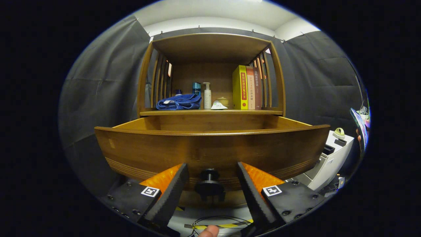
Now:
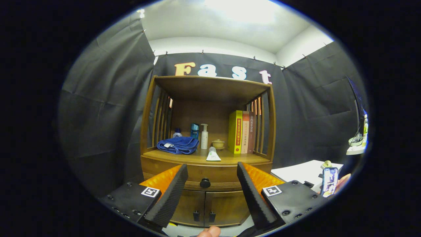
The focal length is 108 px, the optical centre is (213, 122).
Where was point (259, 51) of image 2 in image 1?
[257, 27]
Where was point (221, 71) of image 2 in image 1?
hidden
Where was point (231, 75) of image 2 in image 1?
hidden
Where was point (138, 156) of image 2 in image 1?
hidden
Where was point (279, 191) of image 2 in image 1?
on the gripper
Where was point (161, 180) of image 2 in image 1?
on the gripper
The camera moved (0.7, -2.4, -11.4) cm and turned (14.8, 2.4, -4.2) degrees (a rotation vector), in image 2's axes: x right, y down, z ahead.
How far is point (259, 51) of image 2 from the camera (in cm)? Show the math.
Match in image 1: (257, 27)
Lens distortion: too large to triangulate
Depth: about 197.4 cm
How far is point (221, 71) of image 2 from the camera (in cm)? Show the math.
Match in image 1: hidden, so can't triangulate
Depth: about 128.9 cm
